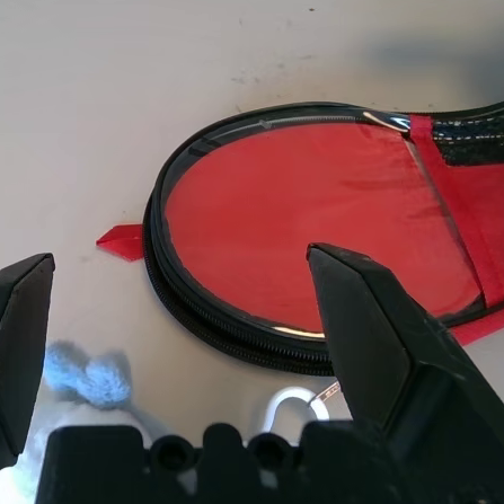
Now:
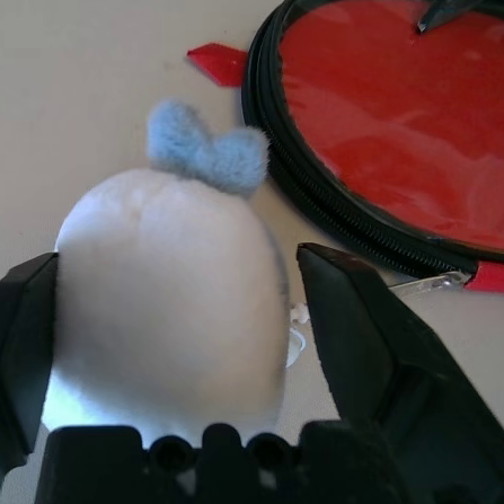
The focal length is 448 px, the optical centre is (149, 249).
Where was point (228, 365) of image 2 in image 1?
out of view
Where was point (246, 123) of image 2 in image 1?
[154, 287]
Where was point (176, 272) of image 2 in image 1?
hidden
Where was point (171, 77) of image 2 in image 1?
[88, 266]
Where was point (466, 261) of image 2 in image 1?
hidden
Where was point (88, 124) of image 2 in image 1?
hidden
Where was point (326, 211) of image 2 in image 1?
[236, 342]
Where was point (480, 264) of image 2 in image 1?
hidden
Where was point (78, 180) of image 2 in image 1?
hidden
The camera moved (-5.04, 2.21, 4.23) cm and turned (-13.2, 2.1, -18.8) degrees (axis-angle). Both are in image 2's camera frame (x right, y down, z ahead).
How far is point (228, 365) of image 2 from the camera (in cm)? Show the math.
Same point in image 1: out of view, so can't triangulate
Estimated depth ≈ 10.7 cm
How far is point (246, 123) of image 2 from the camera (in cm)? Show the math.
Same point in image 1: (154, 287)
Lens distortion: small
Without the rotation = (154, 287) rotated by (13.2, -2.1, 18.8) degrees = (142, 182)
Shift in x = 142 − 246 = -104 px
Pixels from centre = 142 − 149 = -7 px
Depth = (focal length × move right − pixels from centre × move ahead) / shift = (448 × (-5.04) − (-7) × 4.23) / (-104) = (-2257.92 − (-29.61)) / (-104) = -2228.31 / (-104) = 21.4 cm
